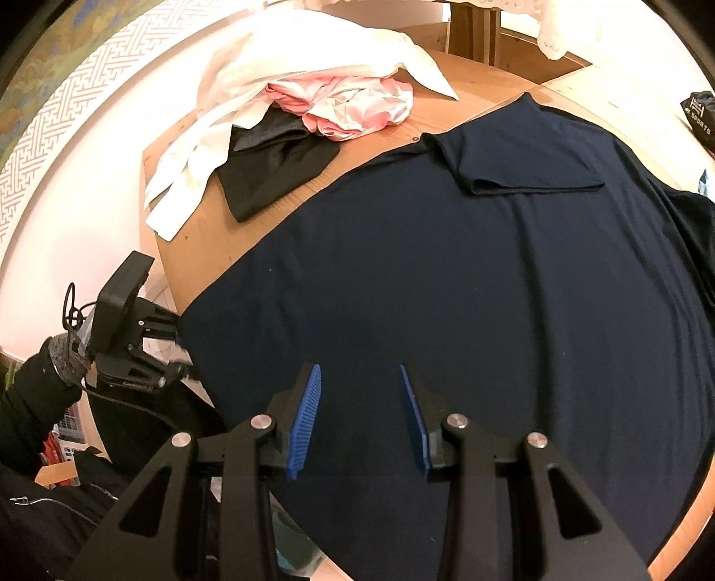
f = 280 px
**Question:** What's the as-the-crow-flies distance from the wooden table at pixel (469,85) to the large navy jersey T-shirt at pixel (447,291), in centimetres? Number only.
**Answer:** 40.9

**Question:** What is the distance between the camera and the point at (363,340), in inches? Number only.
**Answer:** 7.3

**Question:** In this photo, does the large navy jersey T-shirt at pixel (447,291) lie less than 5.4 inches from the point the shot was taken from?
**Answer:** Nope.

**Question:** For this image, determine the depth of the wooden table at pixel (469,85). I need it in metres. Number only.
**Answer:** 0.334

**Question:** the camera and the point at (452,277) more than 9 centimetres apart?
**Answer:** Yep.

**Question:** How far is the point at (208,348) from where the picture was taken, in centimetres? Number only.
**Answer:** 21.1

